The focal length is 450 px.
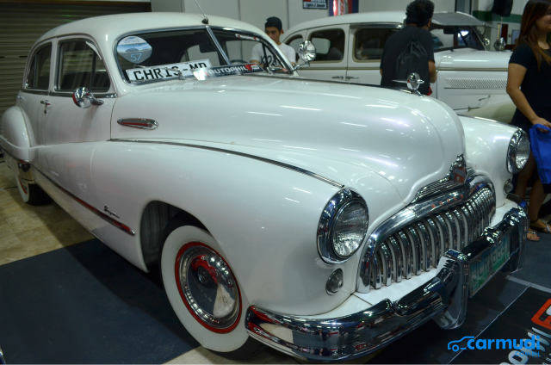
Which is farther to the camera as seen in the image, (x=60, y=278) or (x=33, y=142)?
(x=33, y=142)

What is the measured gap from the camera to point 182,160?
1819 millimetres

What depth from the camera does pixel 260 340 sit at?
151 cm

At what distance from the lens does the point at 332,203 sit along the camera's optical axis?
140 centimetres

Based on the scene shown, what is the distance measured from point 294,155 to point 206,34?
1436 mm

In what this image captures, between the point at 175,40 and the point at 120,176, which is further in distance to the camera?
the point at 175,40

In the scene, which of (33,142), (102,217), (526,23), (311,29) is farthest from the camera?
(311,29)

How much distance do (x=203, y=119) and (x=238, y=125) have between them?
7.9 inches

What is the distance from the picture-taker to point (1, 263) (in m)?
2.92

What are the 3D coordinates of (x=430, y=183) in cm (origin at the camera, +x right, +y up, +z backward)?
(62, -1, -179)

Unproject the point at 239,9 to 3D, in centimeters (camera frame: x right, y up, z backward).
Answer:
(-57, 277, -712)

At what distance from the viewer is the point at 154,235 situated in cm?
213

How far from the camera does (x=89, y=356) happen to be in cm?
198

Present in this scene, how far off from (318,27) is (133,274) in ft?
14.3

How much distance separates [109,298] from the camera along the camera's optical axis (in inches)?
96.9

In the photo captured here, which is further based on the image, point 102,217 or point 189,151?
point 102,217

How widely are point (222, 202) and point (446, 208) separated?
35.3 inches

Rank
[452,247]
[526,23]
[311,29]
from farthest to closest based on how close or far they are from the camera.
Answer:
[311,29] > [526,23] > [452,247]

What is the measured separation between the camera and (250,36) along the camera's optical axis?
10.3ft

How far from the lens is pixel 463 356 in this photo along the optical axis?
1.89 m

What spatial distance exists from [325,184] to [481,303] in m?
1.32

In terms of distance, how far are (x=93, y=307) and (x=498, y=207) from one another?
2152 mm

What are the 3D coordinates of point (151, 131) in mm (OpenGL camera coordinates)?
(-621, 256, -2227)
